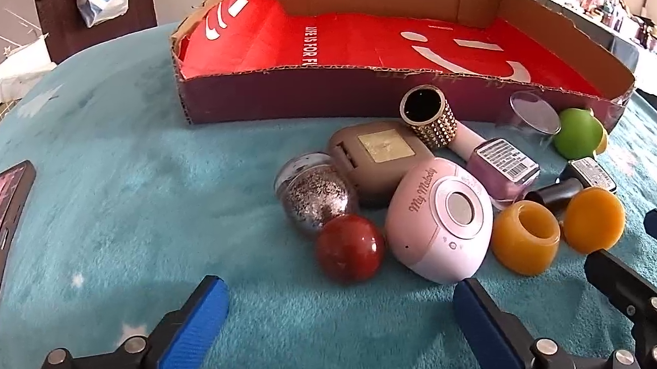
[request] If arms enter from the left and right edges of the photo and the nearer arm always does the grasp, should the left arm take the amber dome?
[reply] No.
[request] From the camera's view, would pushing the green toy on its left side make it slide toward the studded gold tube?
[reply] No.
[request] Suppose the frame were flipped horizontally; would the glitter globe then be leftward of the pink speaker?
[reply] No.
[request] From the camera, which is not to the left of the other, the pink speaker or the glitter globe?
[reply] The pink speaker.
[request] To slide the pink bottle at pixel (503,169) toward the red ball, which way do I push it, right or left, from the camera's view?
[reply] Left.
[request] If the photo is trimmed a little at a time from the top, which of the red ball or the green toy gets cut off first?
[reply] The green toy.
